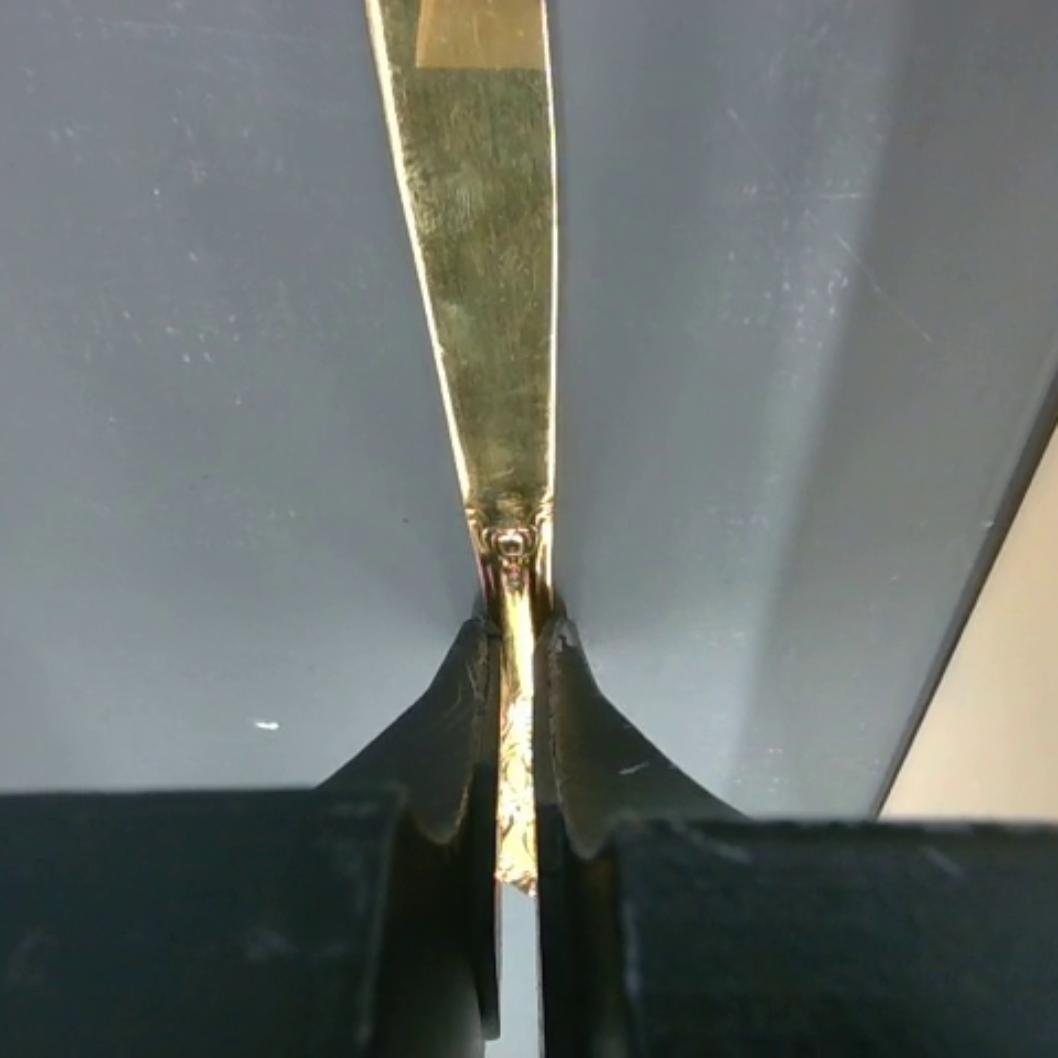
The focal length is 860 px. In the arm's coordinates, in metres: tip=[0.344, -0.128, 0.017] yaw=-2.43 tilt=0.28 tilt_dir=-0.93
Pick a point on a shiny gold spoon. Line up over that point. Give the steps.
Shiny gold spoon: pixel (466, 65)
Where the gripper would land: (519, 633)
Gap right in the picture ~ -0.005 m
Gap up in the picture ~ 0.089 m
Picture right, in the arm's axes = (cos(yaw), sin(yaw)) = (cos(-2.43), sin(-2.43)) = (-0.757, -0.653)
Picture up, in the arm's axes = (-sin(yaw), cos(yaw)) = (0.653, -0.757)
Move = gap right * picture right + gap up * picture up = -0.005 * (-0.757, -0.653) + 0.089 * (0.653, -0.757) = (0.062, -0.064) m
Goal = tip + move = (0.344, -0.128) + (0.062, -0.064) = (0.406, -0.192) m
Length of the move = sqrt(0.062**2 + (-0.064)**2) = 0.089 m
Lined up before moving (within 0.02 m)? 0.089 >= 0.02, so no
